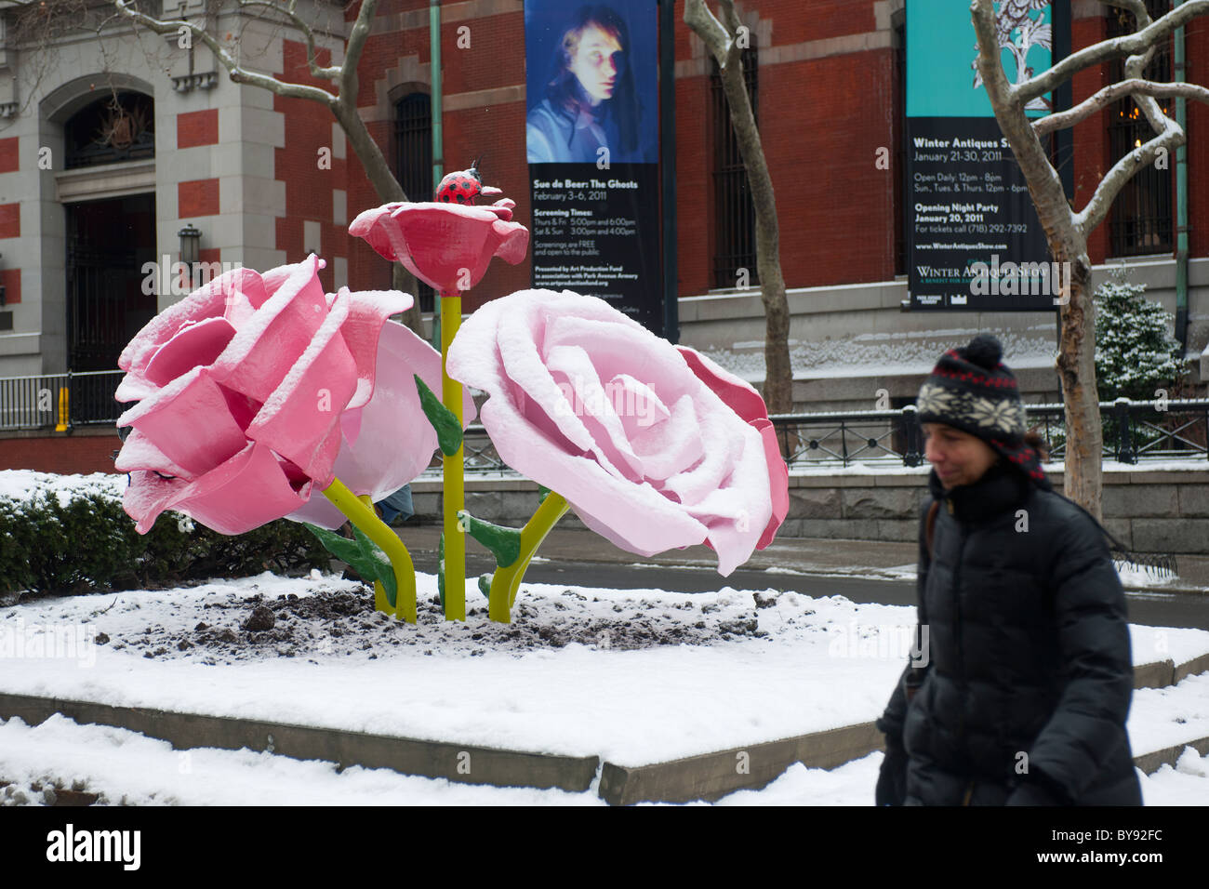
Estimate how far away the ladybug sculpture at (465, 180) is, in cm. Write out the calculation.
Edges: (435, 189), (502, 192)
Actual size ≈ 38.9 cm
Apparent size = √((502 - 435)² + (192 - 189)²) = 67 px
Focal length ≈ 1250 px
Depth = focal length · actual size / apparent size = 1250 · 38.9 / 67 = 725.7 cm
